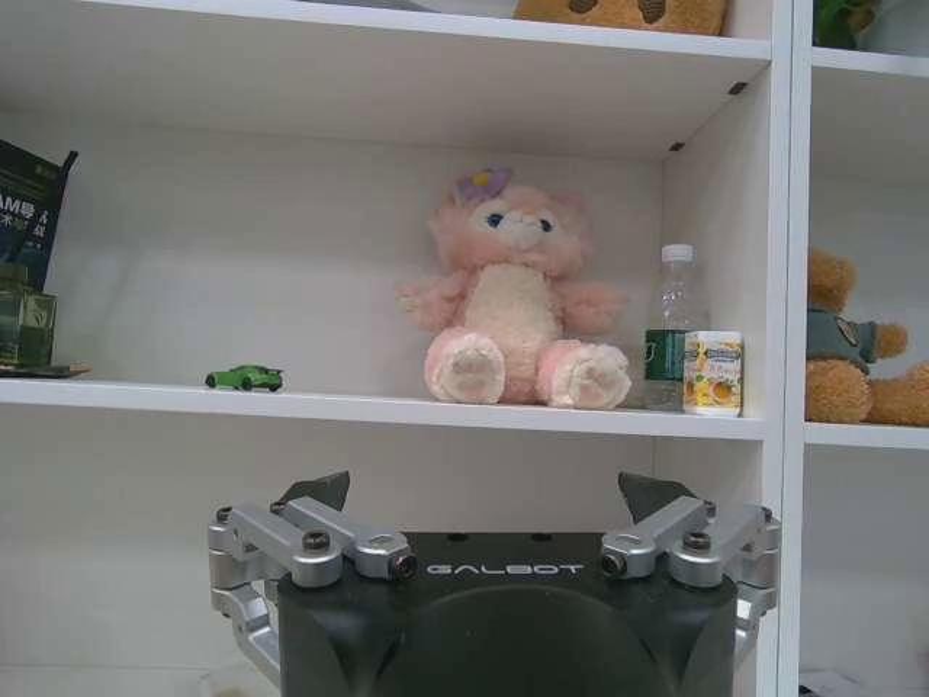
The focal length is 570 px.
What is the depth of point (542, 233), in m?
0.617
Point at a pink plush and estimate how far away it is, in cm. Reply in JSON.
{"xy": [504, 305], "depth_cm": 58.9}
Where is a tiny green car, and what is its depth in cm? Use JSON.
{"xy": [247, 378], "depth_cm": 54.3}
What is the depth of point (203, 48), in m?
0.541
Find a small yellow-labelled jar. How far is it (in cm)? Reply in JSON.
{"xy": [711, 352], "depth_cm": 53.2}
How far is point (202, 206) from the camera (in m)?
0.714
